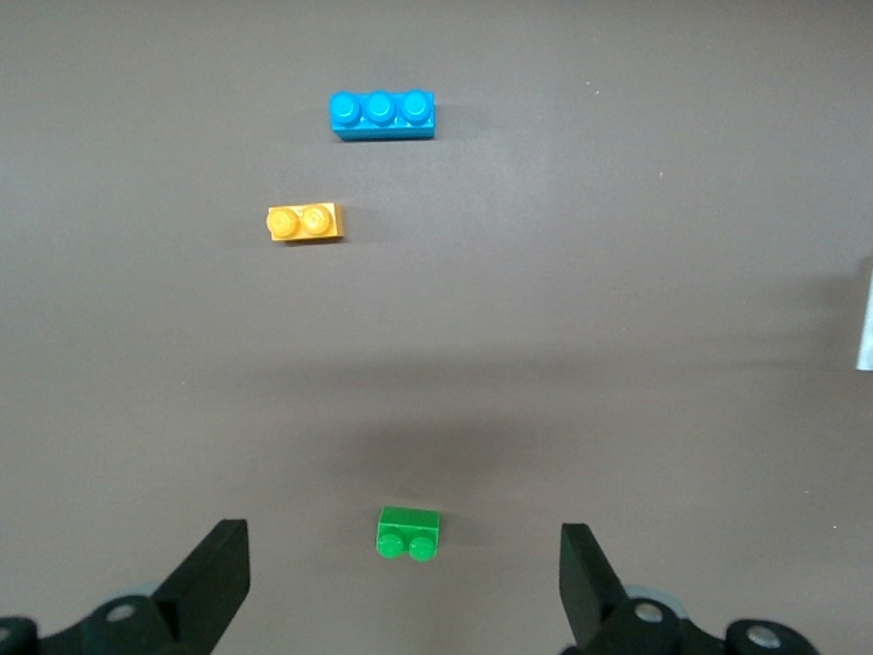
how much do we translate the arm in the plane normal to the approach direction to target the yellow block at column 292, row 221
Use cm. Round it. -> It needs 13 centimeters left and 14 centimeters up.
My camera shows the blue brick at column 379, row 115; should I move up or down in this frame to point straight at it? -> The answer is up.
Fingertips to the green brick at column 407, row 531, what's the distance? Use cm. Round it. -> The fingertips are 40 centimeters from the green brick at column 407, row 531.
Looking at the gripper, is the blue brick at column 379, row 115 off to its left or its right? -> Easy: left.
How far is the blue brick at column 379, row 115 beyond where the jaws currently end, along the gripper axis? Use cm. Round it. -> Close to 33 centimeters.
